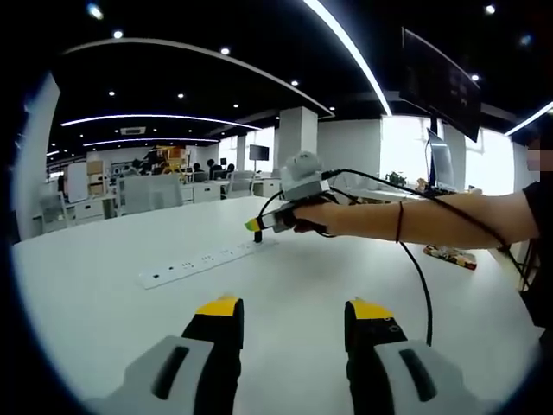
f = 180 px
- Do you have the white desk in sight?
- yes
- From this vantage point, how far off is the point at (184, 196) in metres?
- 1.91 metres
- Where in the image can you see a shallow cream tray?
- not found
